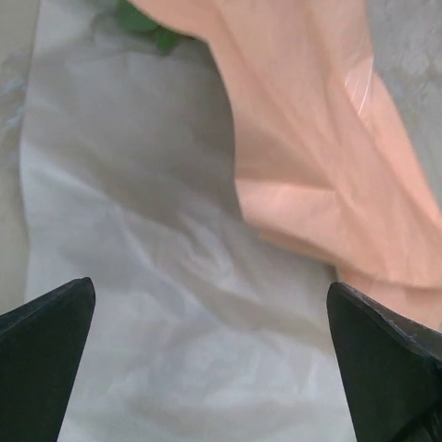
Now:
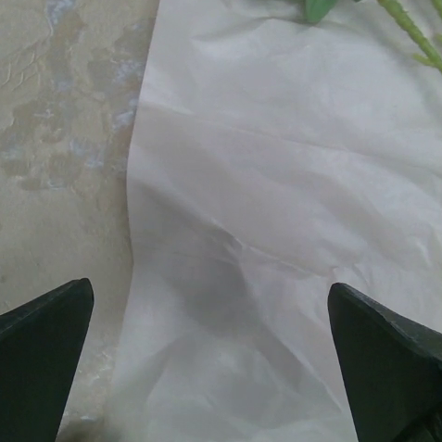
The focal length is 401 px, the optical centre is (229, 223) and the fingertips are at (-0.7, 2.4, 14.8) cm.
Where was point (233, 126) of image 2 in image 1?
[109, 128]
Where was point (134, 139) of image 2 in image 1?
[24, 138]
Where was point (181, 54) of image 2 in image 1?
[60, 74]
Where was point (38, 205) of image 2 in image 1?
out of view
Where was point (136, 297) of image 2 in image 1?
[35, 272]
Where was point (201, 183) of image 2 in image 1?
[86, 171]
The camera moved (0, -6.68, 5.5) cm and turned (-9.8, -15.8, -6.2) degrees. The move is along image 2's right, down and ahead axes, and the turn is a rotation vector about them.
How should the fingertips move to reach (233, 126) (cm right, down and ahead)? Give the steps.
Match in image 1: (109, 128)
Lens distortion: small
Without the rotation = (109, 128) rotated by (9.8, 15.8, 6.2) degrees = (234, 50)
Parallax in y = 50 - 126 = -76 px
Pixels from centre = 50 - 223 = -173 px
Depth = (focal length · move down - pixels from centre · move ahead) / parallax = (401 · (-6.68) - (-173) · 5.5) / (-76) = (-2678.68 - (-951.5)) / (-76) = -1727.18 / (-76) = 22.7 cm
Right of the camera = (x - centre x) · depth / focal length = (233 - 229) · 22.7 / 401 = 0.2 cm
Down from the camera = (y - centre y) · depth / focal length = (126 - 223) · 22.7 / 401 = -5.5 cm
From the fingertips = (right, down, depth) - fingertips = (0.2, -5.5, 22.7) - (-0.7, 2.4, 14.8) = (0.9, -7.9, 7.9) cm
Between the fingers? no
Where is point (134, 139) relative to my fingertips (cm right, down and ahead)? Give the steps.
Match in image 1: (24, 138)
Lens distortion: small
Without the rotation = (24, 138) rotated by (9.8, 15.8, 6.2) degrees = (155, 59)
Parallax in y = 59 - 139 = -80 px
Pixels from centre = 59 - 223 = -164 px
Depth = (focal length · move down - pixels from centre · move ahead) / parallax = (401 · (-6.68) - (-164) · 5.5) / (-80) = (-2678.68 - (-902)) / (-80) = -1776.68 / (-80) = 22.2 cm
Right of the camera = (x - centre x) · depth / focal length = (134 - 229) · 22.2 / 401 = -5.3 cm
Down from the camera = (y - centre y) · depth / focal length = (139 - 223) · 22.2 / 401 = -4.7 cm
From the fingertips = (right, down, depth) - fingertips = (-5.3, -4.7, 22.2) - (-0.7, 2.4, 14.8) = (-4.6, -7.1, 7.4) cm
Between the fingers? no
